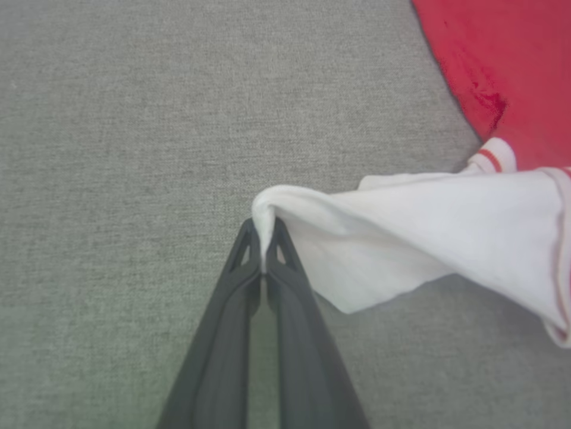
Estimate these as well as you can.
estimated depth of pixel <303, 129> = 5.5 in
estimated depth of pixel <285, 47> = 6.4 in
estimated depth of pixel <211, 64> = 6.1 in
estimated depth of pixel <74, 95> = 5.7 in
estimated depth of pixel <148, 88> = 5.8 in
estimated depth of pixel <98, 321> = 4.2 in
